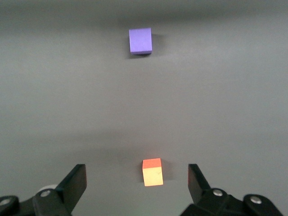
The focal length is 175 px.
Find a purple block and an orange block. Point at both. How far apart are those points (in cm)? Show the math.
Purple block: at (141, 41), depth ≈ 48.2 cm
Orange block: at (153, 172), depth ≈ 54.9 cm
Gap in the image plane ≈ 39.0 cm
Depth gap = 54.9 − 48.2 = 6.7 cm
Total distance = √(gap in the image plane² + depth gap²) = √(39.0² + 6.7²) = 39.6 cm
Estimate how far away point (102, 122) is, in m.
0.58
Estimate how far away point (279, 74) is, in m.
0.54
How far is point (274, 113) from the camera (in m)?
0.57
